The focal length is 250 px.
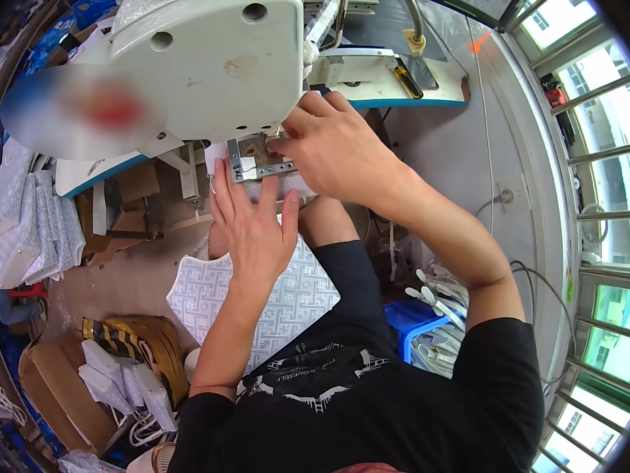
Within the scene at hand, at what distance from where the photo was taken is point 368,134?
235 mm

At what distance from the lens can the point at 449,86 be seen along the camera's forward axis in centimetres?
47.4

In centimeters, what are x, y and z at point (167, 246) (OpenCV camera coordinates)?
(-73.8, 4.4, 106.9)

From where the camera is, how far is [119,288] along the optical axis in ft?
3.336

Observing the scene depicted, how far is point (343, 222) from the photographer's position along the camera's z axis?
22.57 inches

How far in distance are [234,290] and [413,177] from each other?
26.3cm

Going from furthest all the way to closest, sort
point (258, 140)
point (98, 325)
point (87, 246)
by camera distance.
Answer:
1. point (98, 325)
2. point (87, 246)
3. point (258, 140)

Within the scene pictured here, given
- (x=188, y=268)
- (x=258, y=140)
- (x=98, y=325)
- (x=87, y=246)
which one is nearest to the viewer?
(x=258, y=140)

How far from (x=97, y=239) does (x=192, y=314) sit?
1.572 feet

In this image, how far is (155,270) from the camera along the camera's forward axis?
1.059 metres

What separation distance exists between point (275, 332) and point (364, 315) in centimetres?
19.3

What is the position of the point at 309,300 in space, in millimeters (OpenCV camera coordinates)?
(-11, 125, 467)

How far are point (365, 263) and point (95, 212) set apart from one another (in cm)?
82.0

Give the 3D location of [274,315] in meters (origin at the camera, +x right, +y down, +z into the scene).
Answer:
(-0.075, 0.149, 0.442)

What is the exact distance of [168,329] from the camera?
101.8cm

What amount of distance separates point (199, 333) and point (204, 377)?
0.112 meters

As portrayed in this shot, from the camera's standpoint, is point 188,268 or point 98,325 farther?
point 98,325

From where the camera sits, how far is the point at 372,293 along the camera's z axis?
55.2cm

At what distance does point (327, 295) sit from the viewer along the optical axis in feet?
1.580

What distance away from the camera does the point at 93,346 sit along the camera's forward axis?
0.724 m

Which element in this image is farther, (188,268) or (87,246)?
(87,246)

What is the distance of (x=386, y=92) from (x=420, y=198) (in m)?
0.363
